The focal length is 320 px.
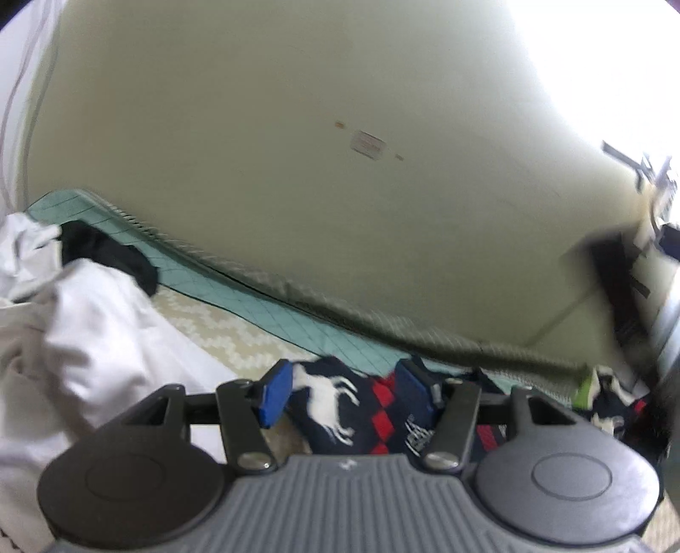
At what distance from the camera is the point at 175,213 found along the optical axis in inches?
14.07

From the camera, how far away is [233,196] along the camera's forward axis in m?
0.355

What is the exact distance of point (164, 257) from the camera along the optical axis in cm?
36.1

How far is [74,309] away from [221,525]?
0.426 feet

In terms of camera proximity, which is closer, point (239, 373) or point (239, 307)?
point (239, 373)

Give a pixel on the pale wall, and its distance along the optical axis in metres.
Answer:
(298, 192), 0.357 metres

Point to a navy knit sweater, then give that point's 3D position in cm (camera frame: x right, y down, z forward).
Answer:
[340,404], at (-0.4, 8.4, 22.8)

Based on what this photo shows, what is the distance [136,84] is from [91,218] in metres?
0.196

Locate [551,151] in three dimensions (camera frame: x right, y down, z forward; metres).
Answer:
(0.278, -0.191, 0.335)

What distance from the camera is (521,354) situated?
0.458 metres

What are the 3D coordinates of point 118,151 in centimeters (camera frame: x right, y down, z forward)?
(-30.1, -18.7, 31.1)

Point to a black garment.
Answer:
(106, 255)

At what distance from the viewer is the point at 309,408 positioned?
8.35 inches

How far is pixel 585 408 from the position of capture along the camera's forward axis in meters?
0.345

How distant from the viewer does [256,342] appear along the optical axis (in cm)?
31.9

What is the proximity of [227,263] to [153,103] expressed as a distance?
238mm

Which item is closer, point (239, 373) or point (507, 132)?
point (239, 373)

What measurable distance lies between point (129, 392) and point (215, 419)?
0.229 feet

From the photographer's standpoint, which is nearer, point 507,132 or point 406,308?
point 507,132

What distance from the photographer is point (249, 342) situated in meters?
0.315
